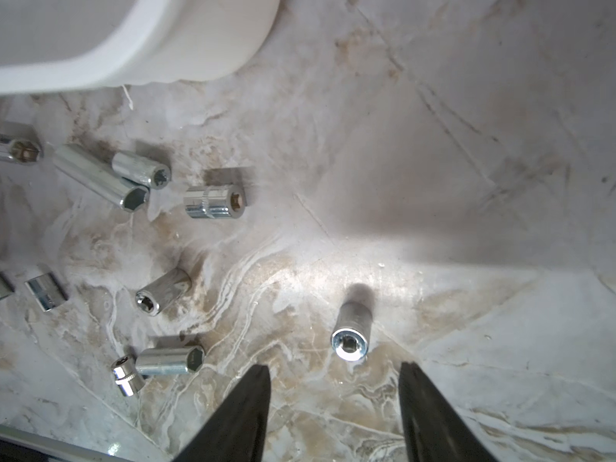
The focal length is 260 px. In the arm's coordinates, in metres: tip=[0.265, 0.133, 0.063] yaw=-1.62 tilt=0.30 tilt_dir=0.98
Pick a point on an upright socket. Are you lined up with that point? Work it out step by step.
Upright socket: at (349, 332)
Where the gripper would land: (360, 302)
Error right in the image ≈ -0.003 m
Error up in the image ≈ -0.007 m
Image right, in the arm's axes = (cos(yaw), sin(yaw)) = (cos(-1.62), sin(-1.62)) = (-0.049, -0.999)
Image up, in the arm's axes = (-sin(yaw), cos(yaw)) = (0.999, -0.049)
Move = error right × image right + error up × image up = -0.003 × (-0.049, -0.999) + (-0.007) × (0.999, -0.049) = (-0.007, 0.003) m
New position = tip + move = (0.265, 0.133) + (-0.007, 0.003) = (0.258, 0.136) m
Length of the move = √((-0.007)² + 0.003²) = 0.008 m
Lined up (within 0.02 m)? 0.008 < 0.02, so yes
